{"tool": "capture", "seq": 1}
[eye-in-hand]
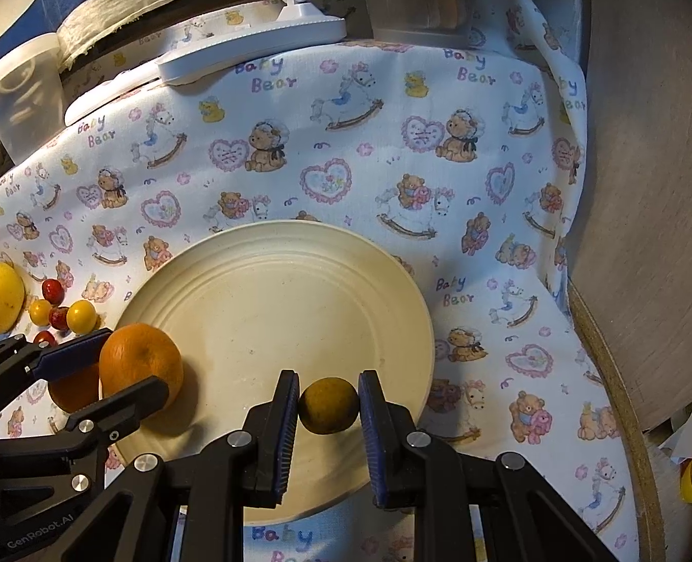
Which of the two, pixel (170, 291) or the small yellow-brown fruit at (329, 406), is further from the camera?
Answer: pixel (170, 291)
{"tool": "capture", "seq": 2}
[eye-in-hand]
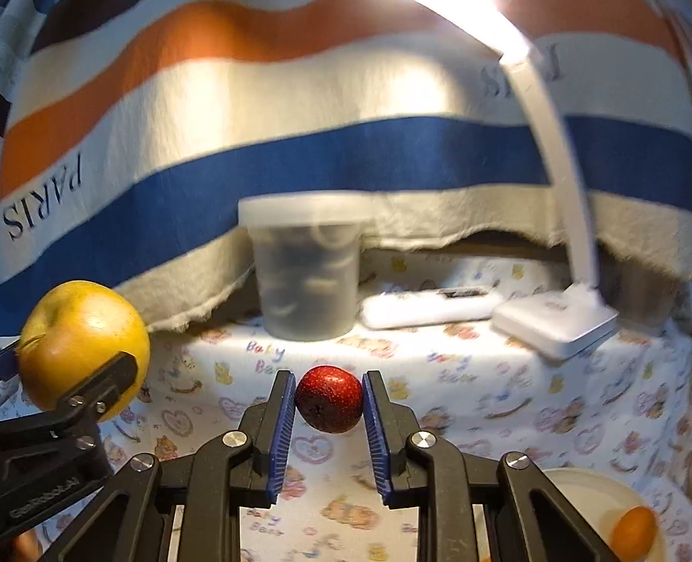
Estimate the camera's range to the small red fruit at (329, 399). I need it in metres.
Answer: 0.108 meters
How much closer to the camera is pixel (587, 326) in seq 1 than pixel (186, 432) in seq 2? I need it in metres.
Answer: 0.053 meters
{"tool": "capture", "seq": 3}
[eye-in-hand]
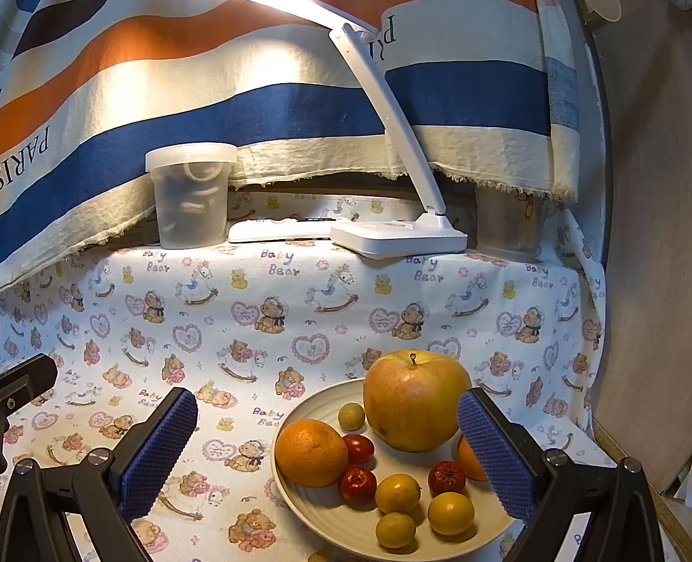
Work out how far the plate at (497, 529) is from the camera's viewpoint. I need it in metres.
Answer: 0.124 meters
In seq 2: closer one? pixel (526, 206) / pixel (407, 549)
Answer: pixel (407, 549)
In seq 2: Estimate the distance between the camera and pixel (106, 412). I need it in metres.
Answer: 0.109 meters
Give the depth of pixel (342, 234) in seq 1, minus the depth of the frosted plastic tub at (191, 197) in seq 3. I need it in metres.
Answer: -0.074 meters
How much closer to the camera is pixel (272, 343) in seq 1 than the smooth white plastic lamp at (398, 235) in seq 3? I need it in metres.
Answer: 0.096 meters
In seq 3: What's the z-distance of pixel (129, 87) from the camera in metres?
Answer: 0.230 meters
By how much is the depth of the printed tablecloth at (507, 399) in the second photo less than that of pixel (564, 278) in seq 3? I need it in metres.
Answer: 0.082 meters
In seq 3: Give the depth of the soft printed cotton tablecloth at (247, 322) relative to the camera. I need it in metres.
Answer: 0.294 meters
